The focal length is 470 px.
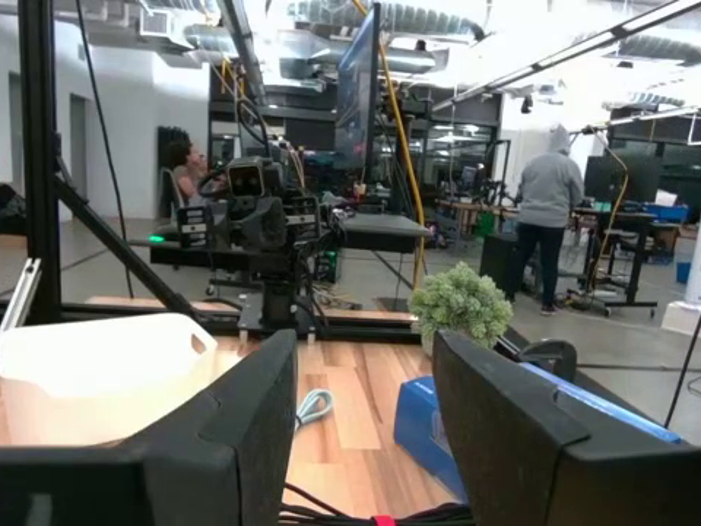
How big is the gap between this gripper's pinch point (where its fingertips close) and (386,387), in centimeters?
52.4

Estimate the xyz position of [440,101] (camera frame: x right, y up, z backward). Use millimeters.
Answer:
(983, 1781, -5253)

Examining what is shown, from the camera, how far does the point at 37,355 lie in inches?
19.41

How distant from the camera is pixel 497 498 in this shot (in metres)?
0.078

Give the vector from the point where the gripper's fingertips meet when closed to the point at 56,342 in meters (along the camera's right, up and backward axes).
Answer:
(-0.332, -0.069, -0.393)

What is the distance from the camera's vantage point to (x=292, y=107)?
16.682ft

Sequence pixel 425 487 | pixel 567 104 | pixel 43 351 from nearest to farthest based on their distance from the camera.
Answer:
pixel 425 487
pixel 43 351
pixel 567 104

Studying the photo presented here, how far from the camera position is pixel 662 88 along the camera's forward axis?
5057mm

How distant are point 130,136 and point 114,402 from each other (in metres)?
5.420

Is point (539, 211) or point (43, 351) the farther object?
point (539, 211)

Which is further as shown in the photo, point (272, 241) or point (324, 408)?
point (272, 241)

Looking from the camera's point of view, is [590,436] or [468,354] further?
[468,354]

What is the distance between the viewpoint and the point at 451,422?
3.78 inches

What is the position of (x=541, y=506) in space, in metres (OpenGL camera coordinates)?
(0.026, -0.034, -0.066)

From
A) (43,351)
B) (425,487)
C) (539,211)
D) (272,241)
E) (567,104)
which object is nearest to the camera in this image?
(425,487)

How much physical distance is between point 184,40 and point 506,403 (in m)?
5.352

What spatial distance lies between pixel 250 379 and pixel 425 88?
5.486 metres

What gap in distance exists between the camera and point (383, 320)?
82.7cm

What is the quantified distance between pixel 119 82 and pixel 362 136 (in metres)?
4.948

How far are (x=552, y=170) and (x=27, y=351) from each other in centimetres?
385.9

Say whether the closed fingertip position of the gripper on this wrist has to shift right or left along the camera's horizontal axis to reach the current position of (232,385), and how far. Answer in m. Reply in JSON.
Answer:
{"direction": "left", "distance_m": 0.024}

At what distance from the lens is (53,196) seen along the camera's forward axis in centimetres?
67.0

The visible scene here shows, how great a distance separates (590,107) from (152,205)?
16.075 ft

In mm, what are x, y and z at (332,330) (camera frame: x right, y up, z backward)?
(-31, -110, -762)

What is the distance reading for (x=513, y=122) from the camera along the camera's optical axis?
5270mm

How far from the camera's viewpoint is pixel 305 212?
0.659 meters

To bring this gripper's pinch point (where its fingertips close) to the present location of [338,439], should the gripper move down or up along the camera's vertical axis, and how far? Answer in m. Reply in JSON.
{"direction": "down", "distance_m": 0.162}
